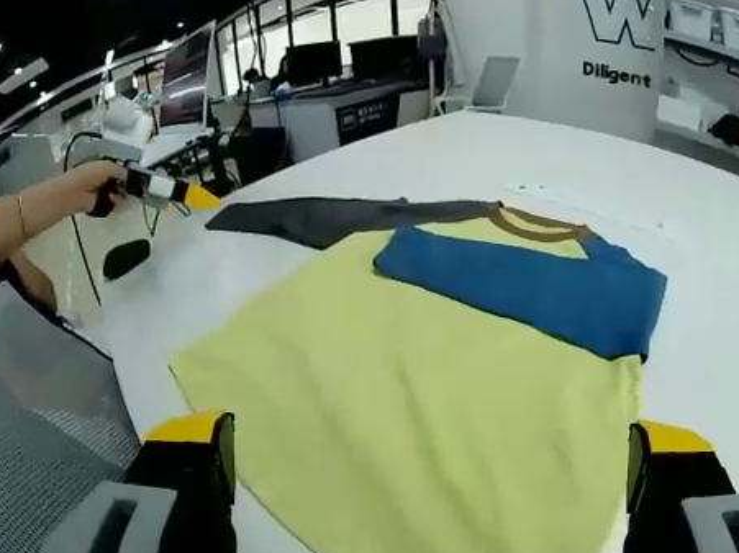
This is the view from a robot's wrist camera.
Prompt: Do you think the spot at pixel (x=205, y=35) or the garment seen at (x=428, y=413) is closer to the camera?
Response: the garment seen at (x=428, y=413)

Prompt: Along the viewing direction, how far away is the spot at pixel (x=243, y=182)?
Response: 275.6 cm

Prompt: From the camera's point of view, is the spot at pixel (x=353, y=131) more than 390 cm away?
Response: no

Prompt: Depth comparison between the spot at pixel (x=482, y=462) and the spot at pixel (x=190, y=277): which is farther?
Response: the spot at pixel (x=190, y=277)

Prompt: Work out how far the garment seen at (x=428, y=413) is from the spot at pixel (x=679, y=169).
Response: 83.5 cm

